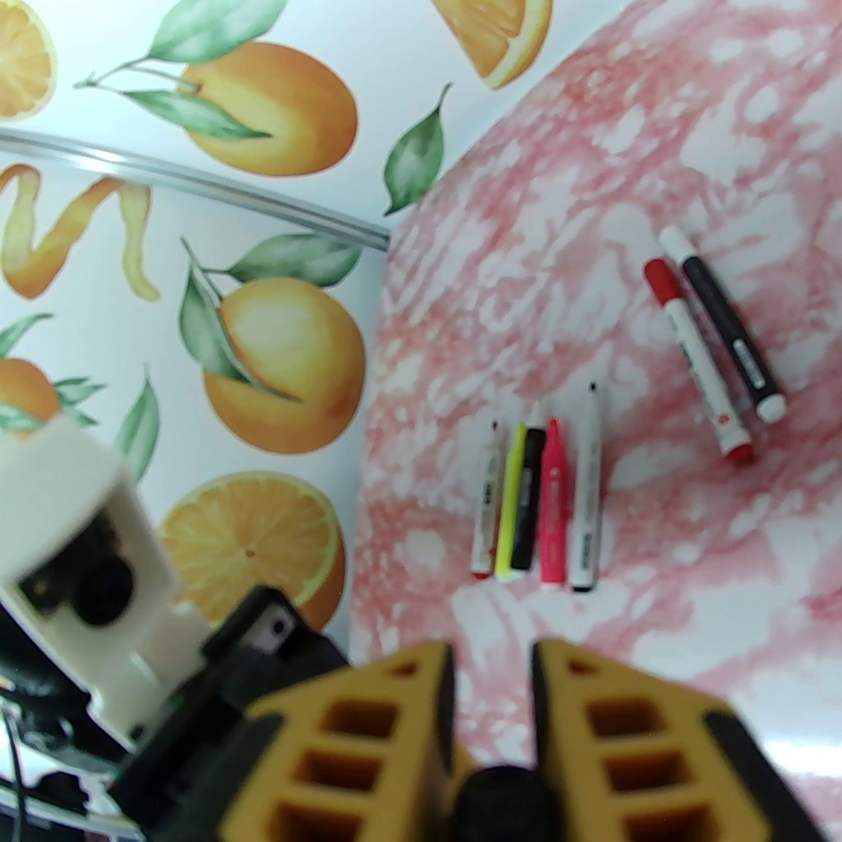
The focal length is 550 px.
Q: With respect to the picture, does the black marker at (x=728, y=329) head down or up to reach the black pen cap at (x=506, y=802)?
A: down
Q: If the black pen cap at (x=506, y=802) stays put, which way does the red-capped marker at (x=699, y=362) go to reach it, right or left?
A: left
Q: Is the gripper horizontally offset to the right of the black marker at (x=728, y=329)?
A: No
